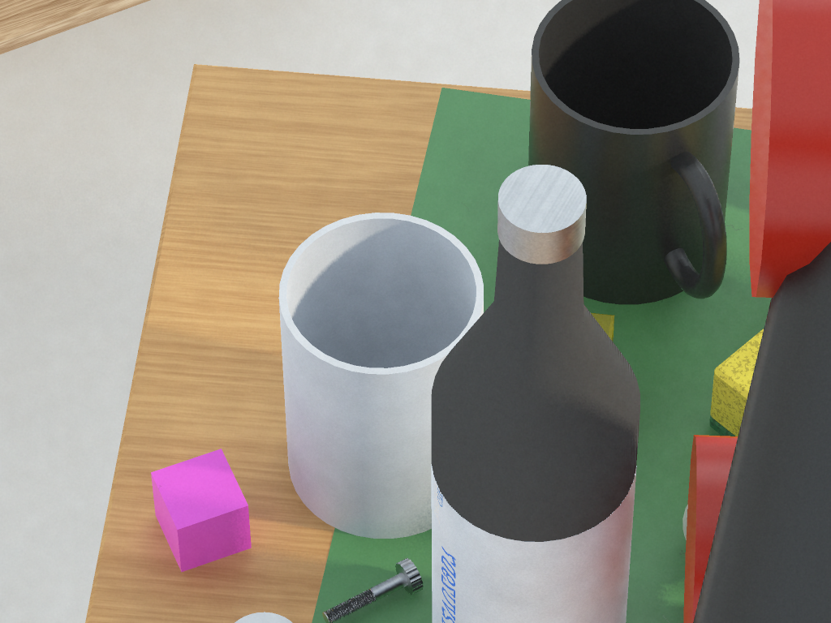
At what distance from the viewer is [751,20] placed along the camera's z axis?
2.926 meters

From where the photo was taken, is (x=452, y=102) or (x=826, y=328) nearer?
(x=826, y=328)

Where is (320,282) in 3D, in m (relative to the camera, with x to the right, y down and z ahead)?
(-0.039, -0.012, 1.537)

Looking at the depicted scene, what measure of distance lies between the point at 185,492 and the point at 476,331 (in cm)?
23.5

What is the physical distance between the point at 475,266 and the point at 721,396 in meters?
0.134

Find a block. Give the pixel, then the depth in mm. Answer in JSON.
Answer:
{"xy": [201, 509], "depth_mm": 1535}

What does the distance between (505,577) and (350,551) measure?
16.9 cm

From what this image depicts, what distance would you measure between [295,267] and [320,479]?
93mm

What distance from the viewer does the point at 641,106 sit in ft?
5.442

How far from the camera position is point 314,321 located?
1553mm

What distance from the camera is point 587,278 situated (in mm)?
1628

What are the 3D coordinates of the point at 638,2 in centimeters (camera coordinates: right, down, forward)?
(9.4, -13.1, 160.6)

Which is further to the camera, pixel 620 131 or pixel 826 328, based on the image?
pixel 620 131

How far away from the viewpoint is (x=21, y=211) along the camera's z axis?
2.815m

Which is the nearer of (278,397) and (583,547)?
(583,547)

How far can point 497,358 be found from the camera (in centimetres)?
133.3

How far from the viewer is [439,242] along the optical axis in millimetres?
1520

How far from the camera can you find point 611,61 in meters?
1.635
